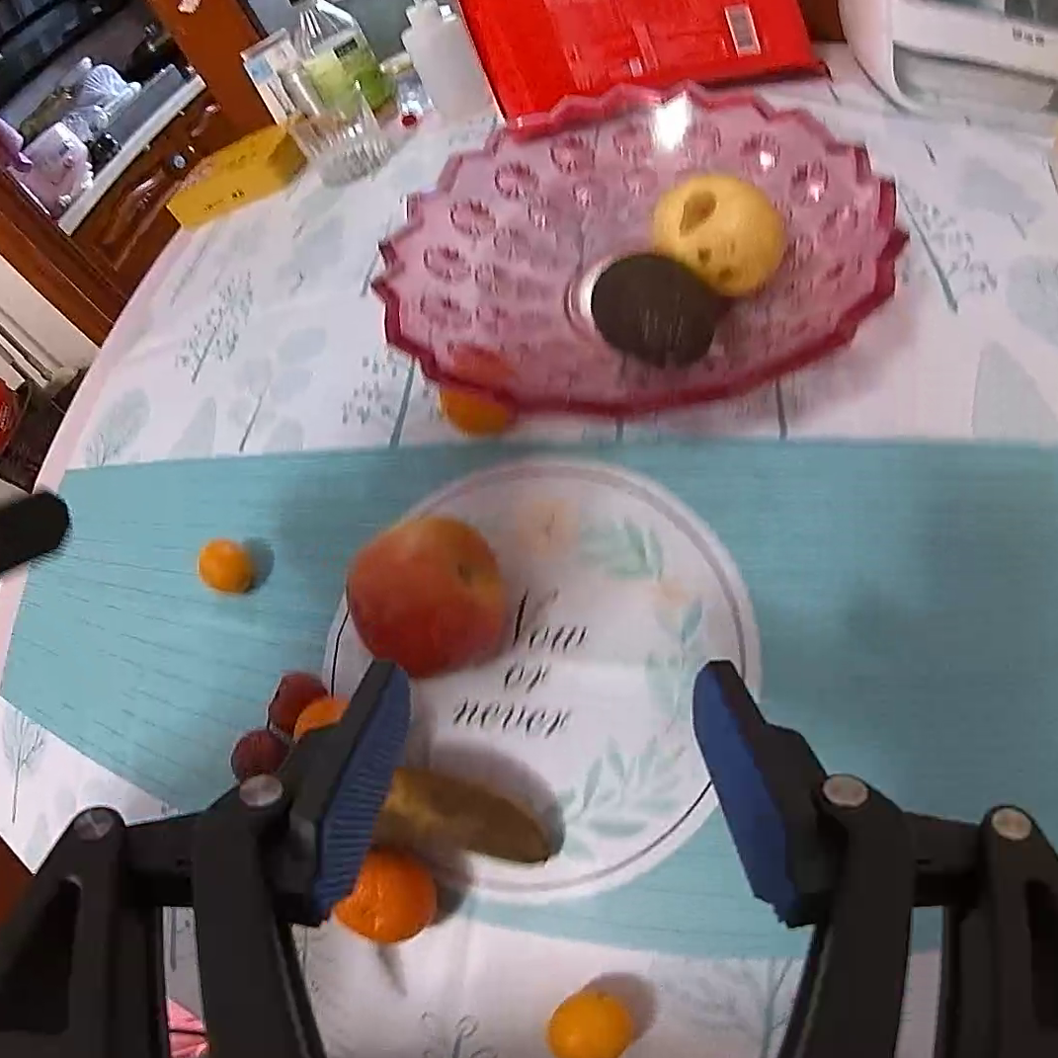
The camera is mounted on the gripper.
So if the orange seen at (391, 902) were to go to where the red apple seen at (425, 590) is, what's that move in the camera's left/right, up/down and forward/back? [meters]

right: 0.015 m, up: 0.123 m and forward: 0.028 m

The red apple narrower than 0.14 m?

yes

